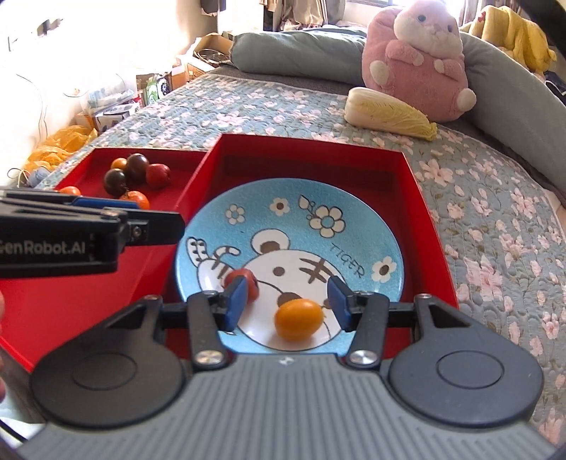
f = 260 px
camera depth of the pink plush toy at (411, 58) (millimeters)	487
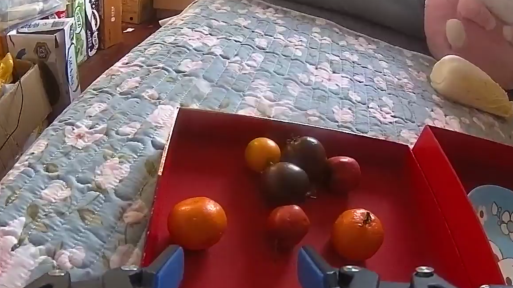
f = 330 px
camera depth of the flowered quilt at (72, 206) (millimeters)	225
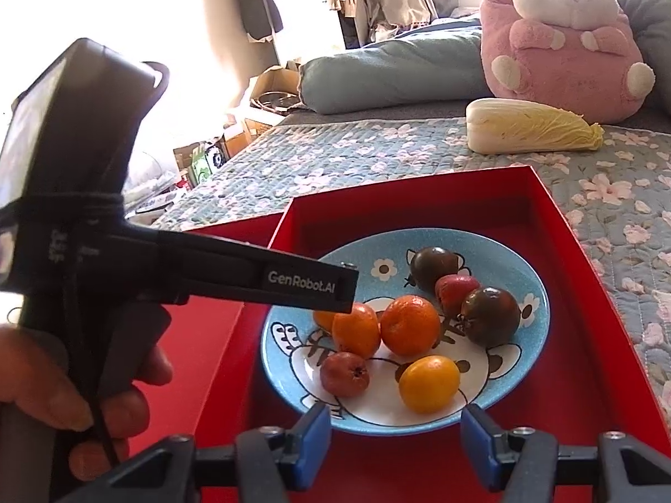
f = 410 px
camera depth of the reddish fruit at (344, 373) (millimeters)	251
